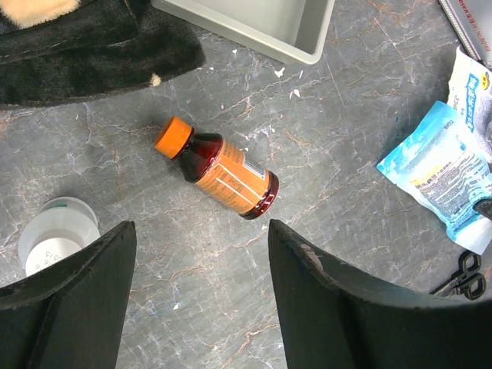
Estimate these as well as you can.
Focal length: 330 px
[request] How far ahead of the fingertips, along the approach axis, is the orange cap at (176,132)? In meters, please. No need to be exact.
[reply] 0.10 meters.
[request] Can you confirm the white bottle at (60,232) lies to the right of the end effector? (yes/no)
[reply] No.
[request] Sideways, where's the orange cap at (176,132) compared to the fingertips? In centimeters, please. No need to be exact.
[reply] Left: 2 centimeters.
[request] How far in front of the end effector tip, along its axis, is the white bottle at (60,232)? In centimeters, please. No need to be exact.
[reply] 1 centimeter.
